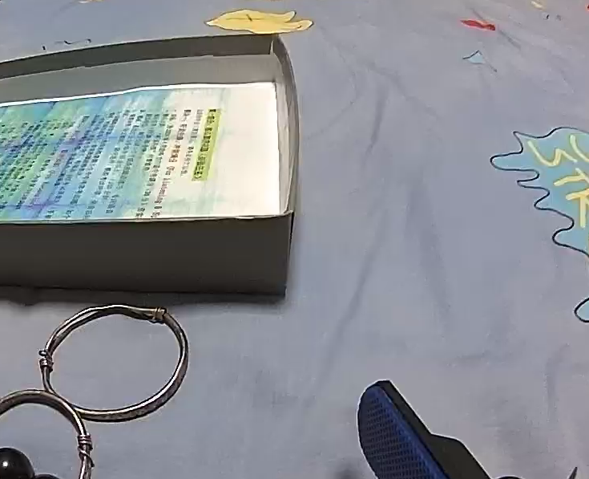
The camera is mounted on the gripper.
Prompt: How far does the camera sit from the surface at [106, 241], in millimeters? Roughly is fine.
Response: 157

Prompt: How far would I have to move to get from the surface at [190, 156] to the surface at [275, 88] in a straight line, in millimeters? Roughly is fine.
Response: 88

Prompt: Between the surface at [113, 306] and the surface at [513, 283], how far is it, in millimeters? Roughly is fine.
Response: 161

Prompt: For this image, determine the depth of the surface at [98, 302]. In millimeters, please. Roughly is fine.
Response: 170

Prompt: Give the depth of the surface at [501, 452] relative to the camera. In millimeters, please. Roughly is fine.
Response: 137

Prompt: Compare the depth of the surface at [113, 306] and the surface at [190, 156]. Which is farther?
Response: surface at [190, 156]

Prompt: I need the actual distance from the surface at [106, 241] to the surface at [501, 452], not the on-screen one. In millimeters, please. Roughly is fine.
Response: 148

